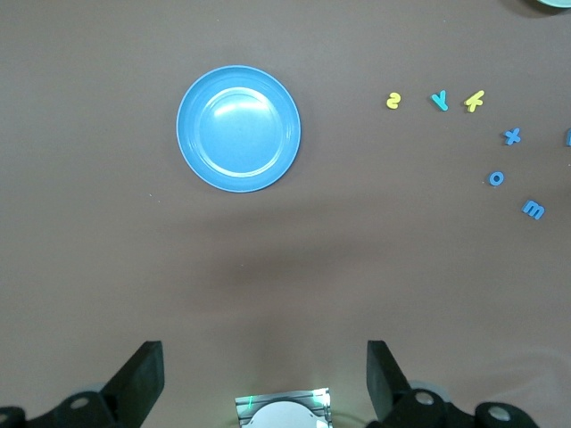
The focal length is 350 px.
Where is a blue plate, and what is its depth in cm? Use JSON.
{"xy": [238, 127], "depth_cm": 56.6}
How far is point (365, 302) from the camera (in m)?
0.663
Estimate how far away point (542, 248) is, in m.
0.648
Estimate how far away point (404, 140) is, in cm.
58.9
